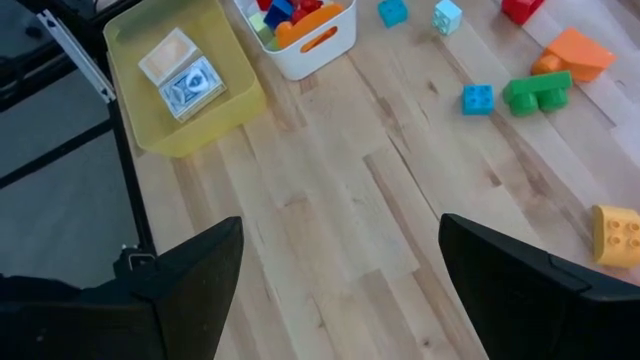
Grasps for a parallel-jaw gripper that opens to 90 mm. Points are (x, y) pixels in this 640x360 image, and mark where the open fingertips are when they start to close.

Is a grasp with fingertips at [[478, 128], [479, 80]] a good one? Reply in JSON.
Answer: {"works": true}

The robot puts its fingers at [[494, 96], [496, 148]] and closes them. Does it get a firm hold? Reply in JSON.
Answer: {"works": false, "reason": "finger_hits_object"}

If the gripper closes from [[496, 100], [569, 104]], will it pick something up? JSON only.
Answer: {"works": true}

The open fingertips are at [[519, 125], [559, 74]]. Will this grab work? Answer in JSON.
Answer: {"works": false, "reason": "blocked"}

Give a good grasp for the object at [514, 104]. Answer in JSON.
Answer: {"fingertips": [[497, 105], [572, 89]]}

